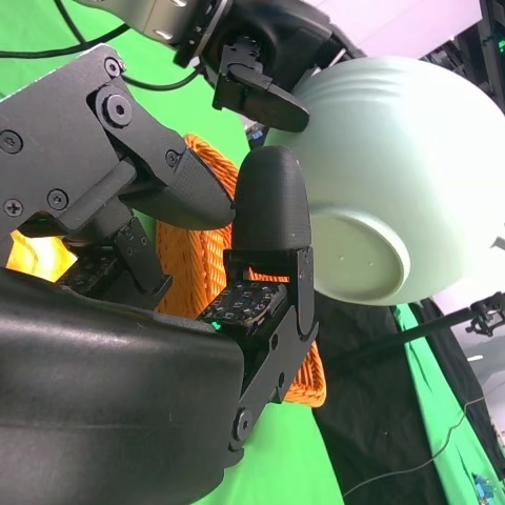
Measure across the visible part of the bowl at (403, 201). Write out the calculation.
Physical size: about 16.7 cm
Edges: (364, 59), (444, 290)
Apparent size = sqrt((444 - 364)^2 + (290 - 59)^2) = 244 px
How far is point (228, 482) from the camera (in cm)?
36.4
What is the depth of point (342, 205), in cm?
26.2
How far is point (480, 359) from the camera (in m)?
1.482
